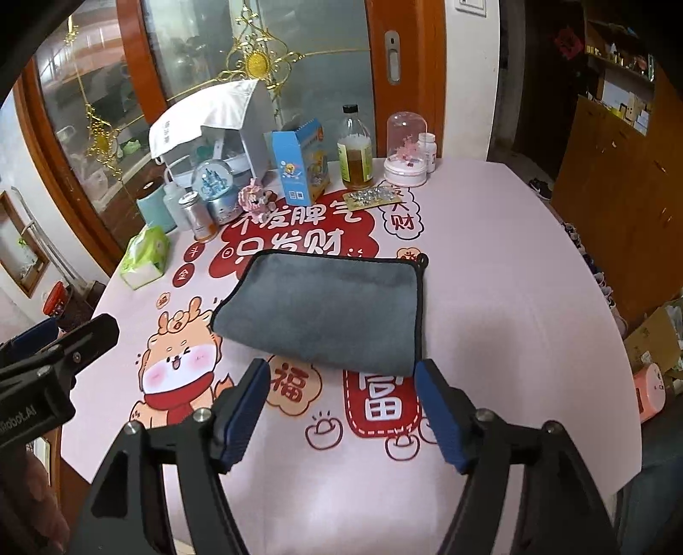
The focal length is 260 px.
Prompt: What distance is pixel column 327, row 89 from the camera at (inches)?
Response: It's about 21.7 in away.

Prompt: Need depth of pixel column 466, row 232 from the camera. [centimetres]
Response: The camera is 45.2 cm from pixel column 466, row 232.

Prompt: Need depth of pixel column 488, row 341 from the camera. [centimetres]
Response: Depth: 31.9 cm.

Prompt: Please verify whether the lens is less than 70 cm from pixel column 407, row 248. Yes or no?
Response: Yes.

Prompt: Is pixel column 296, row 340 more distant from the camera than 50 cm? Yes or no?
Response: No.

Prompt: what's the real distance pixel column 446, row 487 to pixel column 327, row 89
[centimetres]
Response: approx 85.6 cm

